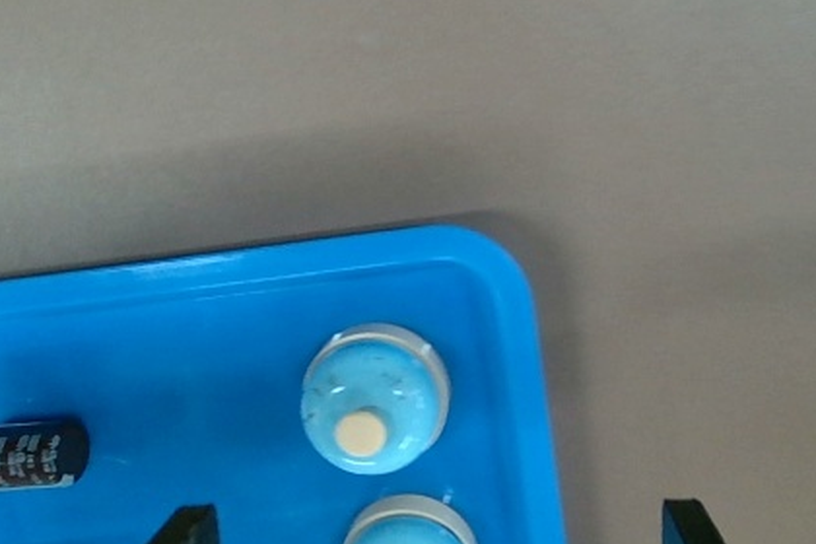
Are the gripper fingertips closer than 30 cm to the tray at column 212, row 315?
Yes
